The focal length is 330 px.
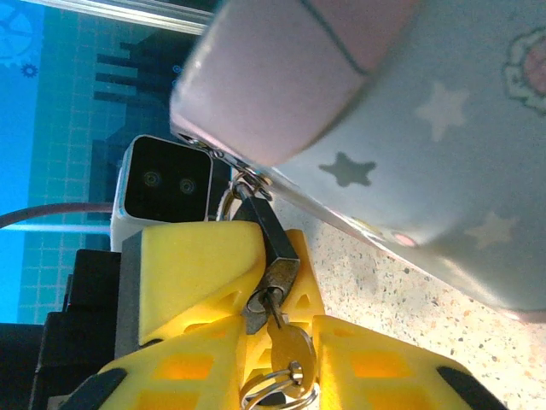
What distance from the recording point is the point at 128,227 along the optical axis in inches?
6.23

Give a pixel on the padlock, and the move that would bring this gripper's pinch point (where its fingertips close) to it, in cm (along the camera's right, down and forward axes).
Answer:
[275,243], offset (-0.1, -2.6, -0.4)

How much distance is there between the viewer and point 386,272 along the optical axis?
0.198 meters

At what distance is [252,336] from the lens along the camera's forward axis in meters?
0.098

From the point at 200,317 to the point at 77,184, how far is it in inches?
29.53

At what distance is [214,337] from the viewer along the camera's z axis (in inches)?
3.03

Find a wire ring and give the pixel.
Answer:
(270, 390)

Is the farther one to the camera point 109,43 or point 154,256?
point 109,43

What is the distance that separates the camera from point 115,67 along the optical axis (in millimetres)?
753

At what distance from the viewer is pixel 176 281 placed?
3.35 inches

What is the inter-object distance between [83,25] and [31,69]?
150 millimetres

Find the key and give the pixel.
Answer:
[290, 345]

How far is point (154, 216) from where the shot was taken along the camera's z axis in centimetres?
16.4

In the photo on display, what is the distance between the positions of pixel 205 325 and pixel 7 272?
777 millimetres

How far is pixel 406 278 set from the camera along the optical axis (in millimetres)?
181

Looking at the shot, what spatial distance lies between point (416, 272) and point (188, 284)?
5.25 inches

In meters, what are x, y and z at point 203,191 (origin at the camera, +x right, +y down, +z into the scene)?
(-0.038, -0.007, 0.179)

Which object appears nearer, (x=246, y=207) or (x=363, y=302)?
(x=246, y=207)

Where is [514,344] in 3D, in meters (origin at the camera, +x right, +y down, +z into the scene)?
(0.090, 0.052, 0.123)

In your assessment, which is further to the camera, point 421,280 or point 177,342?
point 421,280
